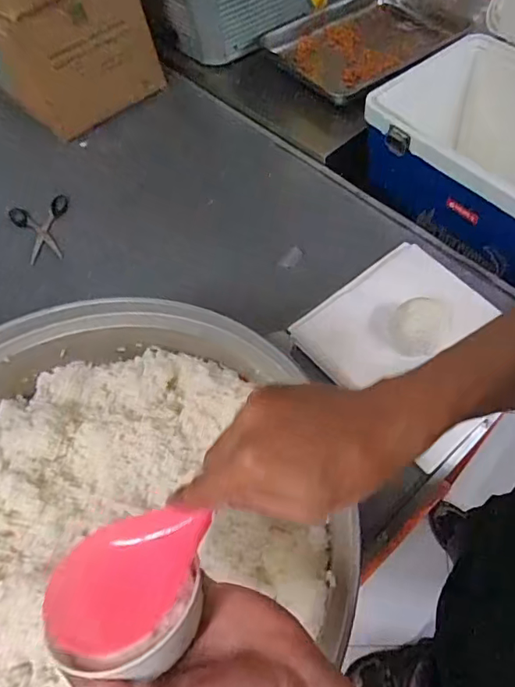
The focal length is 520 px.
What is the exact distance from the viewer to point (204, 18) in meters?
1.05

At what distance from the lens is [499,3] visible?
97.5 centimetres

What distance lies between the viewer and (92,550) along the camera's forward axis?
1.080 feet

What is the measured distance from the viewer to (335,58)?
1.04 meters

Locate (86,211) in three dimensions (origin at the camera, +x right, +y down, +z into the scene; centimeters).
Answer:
(-29.2, -23.4, 94.5)

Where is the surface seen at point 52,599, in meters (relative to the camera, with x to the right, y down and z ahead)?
(-0.113, 0.144, 0.312)

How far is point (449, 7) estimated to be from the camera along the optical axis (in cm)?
103.9

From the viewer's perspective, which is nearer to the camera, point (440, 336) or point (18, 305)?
point (440, 336)

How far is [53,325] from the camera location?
567mm

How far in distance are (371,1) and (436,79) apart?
0.36 meters

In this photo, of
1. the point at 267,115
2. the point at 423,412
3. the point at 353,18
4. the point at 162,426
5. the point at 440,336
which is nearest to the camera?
the point at 423,412

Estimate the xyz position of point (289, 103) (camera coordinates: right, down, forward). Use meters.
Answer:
(0.065, -0.460, 0.972)

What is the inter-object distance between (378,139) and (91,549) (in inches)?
30.42

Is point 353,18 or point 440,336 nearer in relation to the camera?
point 440,336

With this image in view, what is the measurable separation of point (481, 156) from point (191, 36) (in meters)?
0.65

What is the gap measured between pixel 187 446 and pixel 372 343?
0.30 meters

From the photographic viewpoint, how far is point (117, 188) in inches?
37.46

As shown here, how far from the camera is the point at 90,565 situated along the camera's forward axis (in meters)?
0.33

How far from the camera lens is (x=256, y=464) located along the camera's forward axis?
27.5 centimetres

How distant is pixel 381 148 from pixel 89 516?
27.86 inches

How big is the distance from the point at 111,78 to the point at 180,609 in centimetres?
98.9

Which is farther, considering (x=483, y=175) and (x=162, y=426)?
(x=483, y=175)

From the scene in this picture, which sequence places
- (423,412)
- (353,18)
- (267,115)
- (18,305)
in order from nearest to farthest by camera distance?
(423,412), (18,305), (267,115), (353,18)
